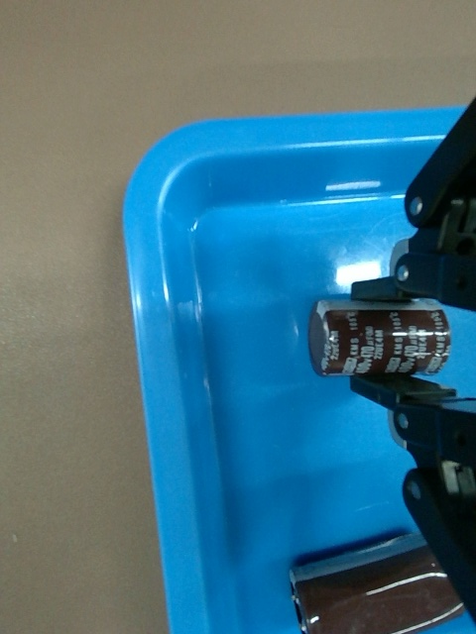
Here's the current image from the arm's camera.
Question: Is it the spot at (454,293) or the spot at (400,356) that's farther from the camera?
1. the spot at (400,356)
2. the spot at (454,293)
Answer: 1. the spot at (400,356)

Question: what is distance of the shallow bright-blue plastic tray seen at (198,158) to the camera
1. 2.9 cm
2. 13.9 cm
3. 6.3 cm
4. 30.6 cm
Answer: 2. 13.9 cm

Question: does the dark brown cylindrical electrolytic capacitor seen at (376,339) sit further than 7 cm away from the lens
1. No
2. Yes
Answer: 2. Yes

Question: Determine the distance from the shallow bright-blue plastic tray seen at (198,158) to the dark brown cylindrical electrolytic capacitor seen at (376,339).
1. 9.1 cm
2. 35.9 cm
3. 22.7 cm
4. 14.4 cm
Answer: 1. 9.1 cm

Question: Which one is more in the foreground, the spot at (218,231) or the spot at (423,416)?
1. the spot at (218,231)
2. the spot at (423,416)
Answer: 2. the spot at (423,416)

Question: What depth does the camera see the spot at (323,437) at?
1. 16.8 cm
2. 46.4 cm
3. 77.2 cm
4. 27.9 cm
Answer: 1. 16.8 cm

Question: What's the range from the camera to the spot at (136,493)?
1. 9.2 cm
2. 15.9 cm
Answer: 2. 15.9 cm

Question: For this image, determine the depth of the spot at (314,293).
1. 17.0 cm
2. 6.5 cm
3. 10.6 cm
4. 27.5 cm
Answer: 1. 17.0 cm

